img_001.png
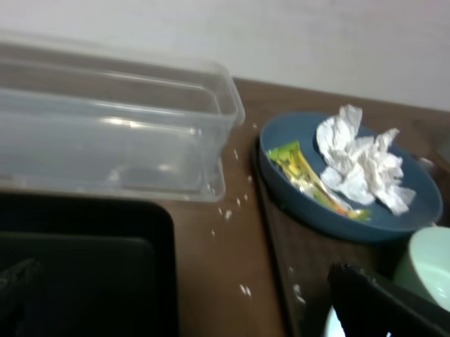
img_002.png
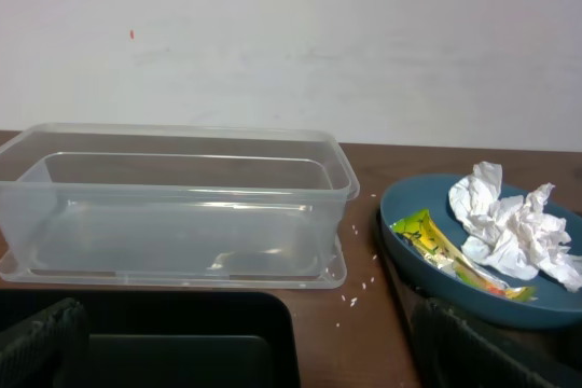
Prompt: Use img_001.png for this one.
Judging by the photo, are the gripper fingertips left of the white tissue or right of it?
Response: left

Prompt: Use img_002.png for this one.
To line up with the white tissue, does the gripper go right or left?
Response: right

